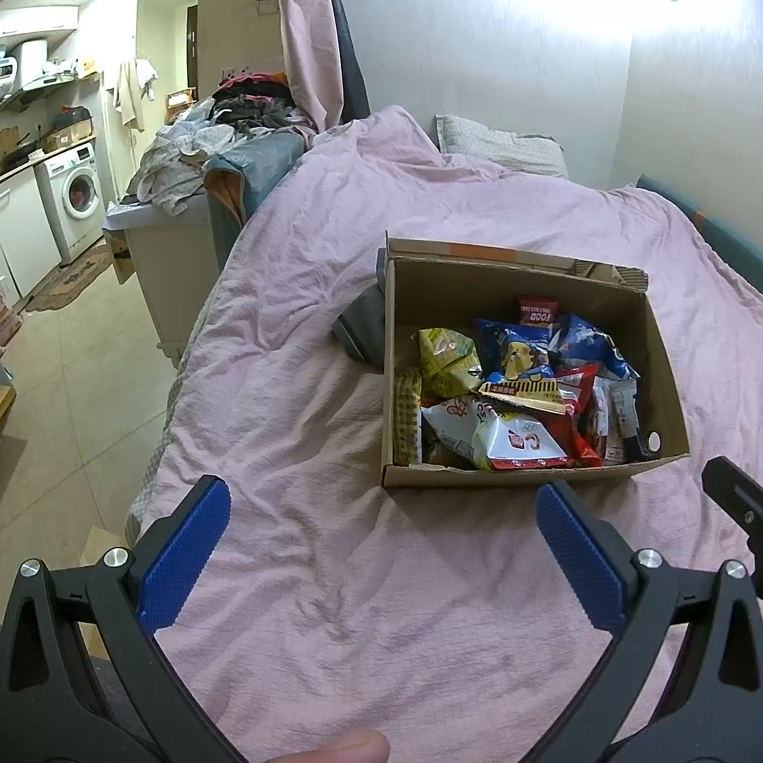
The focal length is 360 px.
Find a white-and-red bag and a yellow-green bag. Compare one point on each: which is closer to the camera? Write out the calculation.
White-and-red bag: at (517, 446), depth ~ 24.9 cm
Yellow-green bag: at (446, 358), depth ~ 31.3 cm
Comparison: 24.9 < 31.3
Answer: white-and-red bag
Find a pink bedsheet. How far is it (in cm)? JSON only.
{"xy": [355, 587], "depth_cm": 23.8}
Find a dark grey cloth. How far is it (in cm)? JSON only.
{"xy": [363, 328], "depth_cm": 41.7}
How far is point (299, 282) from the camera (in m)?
0.485
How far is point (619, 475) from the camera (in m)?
0.277
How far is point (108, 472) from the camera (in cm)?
78.5
